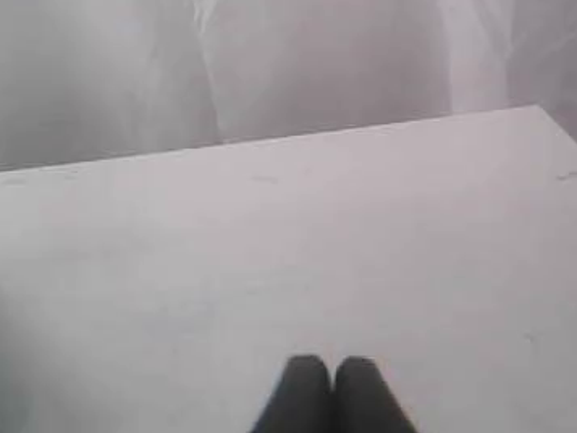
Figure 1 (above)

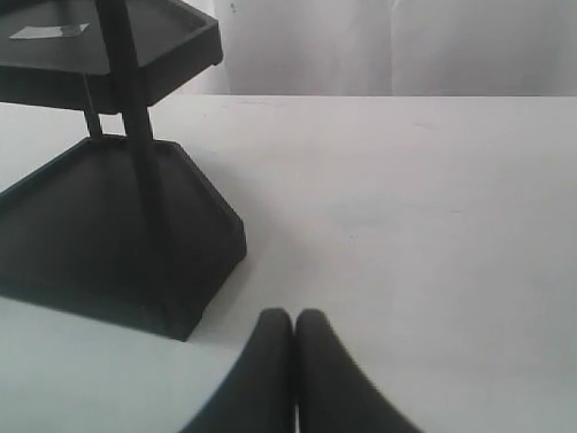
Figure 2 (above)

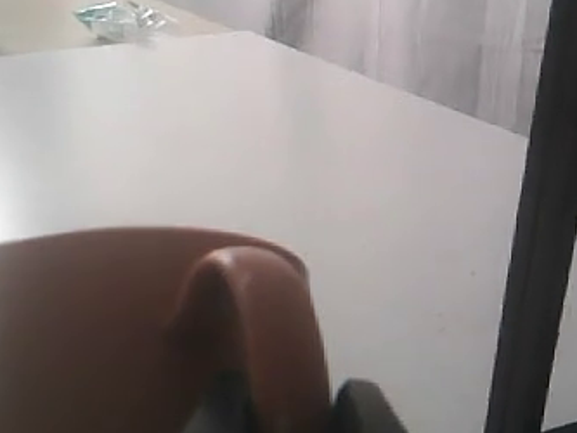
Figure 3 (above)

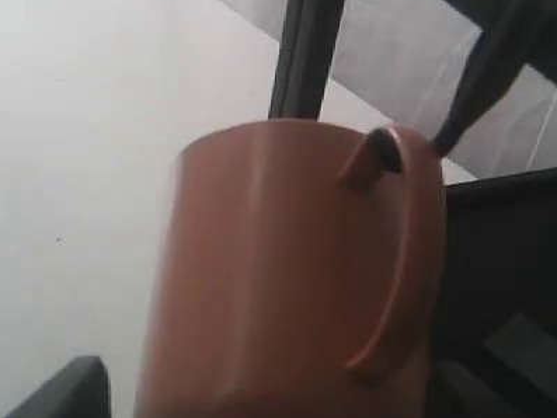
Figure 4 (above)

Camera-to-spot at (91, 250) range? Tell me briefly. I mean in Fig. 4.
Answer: Approximately 533 millimeters.
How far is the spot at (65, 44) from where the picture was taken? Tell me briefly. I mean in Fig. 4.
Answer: 787 millimeters.
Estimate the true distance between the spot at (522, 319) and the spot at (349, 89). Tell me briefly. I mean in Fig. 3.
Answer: It's about 700 millimeters.
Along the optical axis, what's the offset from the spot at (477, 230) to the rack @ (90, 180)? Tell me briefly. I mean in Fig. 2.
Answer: My estimate is 84 millimeters.
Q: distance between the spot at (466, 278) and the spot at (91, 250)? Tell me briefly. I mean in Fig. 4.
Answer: 305 millimeters or so.
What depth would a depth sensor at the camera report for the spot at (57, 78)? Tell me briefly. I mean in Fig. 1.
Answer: Estimated at 788 millimeters.
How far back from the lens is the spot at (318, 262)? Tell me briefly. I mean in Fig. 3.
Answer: About 592 millimeters.
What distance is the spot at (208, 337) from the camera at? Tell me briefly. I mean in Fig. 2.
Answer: Approximately 367 millimeters.
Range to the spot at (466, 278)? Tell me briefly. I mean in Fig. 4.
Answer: 340 millimeters or so.
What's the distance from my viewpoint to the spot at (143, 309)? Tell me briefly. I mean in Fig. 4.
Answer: It's roughly 494 millimeters from the lens.
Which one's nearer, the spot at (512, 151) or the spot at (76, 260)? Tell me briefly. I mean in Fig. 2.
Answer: The spot at (76, 260), it seems.
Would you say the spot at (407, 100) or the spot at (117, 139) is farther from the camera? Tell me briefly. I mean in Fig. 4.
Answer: That's the spot at (407, 100).
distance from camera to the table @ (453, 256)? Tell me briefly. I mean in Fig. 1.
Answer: Around 515 millimeters.
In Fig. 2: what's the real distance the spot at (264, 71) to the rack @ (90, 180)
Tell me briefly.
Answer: The distance is about 350 millimeters.
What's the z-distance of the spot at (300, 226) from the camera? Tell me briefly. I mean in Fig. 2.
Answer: The depth is 474 millimeters.
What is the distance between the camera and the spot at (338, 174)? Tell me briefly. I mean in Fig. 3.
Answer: Its depth is about 749 millimeters.
